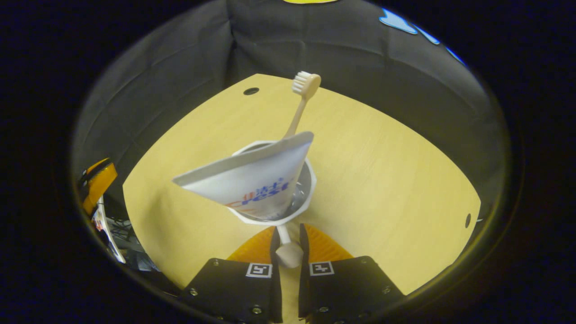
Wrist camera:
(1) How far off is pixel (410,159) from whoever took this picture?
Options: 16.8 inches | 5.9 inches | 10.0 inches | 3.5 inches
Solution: 10.0 inches
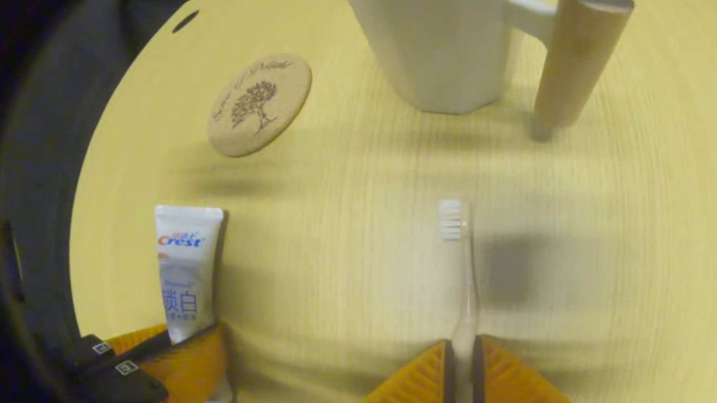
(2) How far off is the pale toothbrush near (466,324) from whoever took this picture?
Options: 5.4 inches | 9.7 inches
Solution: 5.4 inches
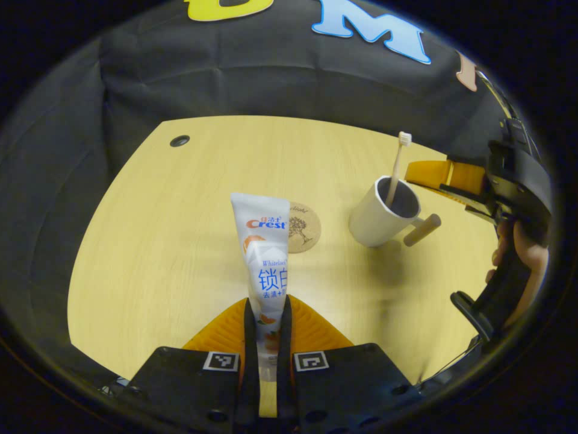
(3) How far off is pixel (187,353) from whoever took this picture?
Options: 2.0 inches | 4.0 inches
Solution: 2.0 inches
